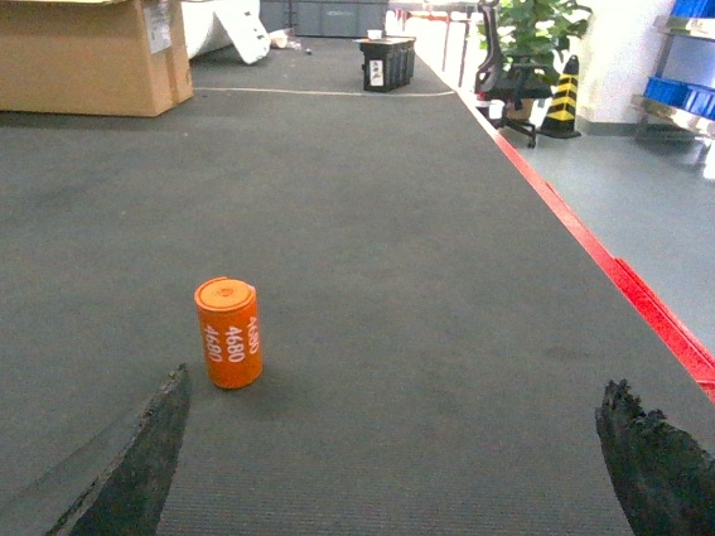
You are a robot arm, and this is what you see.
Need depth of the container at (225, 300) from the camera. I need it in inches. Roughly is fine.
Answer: That's 15 in.
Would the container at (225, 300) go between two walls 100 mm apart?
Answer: yes
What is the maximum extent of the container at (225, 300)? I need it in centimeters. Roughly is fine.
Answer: Estimated 9 cm.
